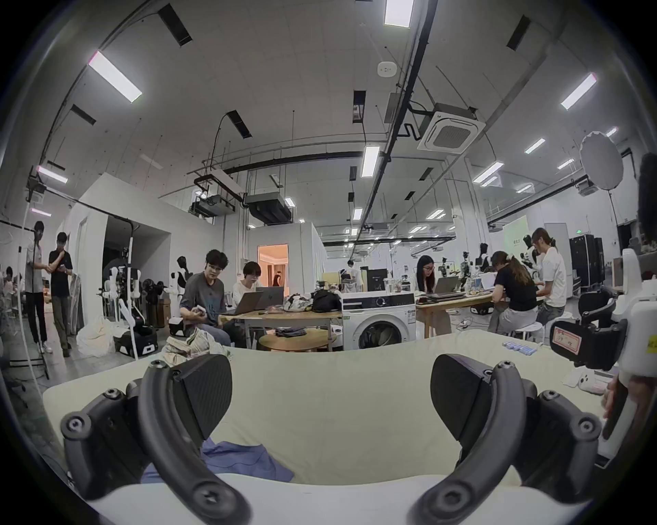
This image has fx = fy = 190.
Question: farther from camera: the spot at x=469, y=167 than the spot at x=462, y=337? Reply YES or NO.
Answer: YES.

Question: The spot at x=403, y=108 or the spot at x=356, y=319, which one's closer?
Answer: Closer: the spot at x=356, y=319

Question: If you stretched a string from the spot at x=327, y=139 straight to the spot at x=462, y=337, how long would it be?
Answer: Just about 5.86 m.

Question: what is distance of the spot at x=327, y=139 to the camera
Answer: Close to 5.03 m.

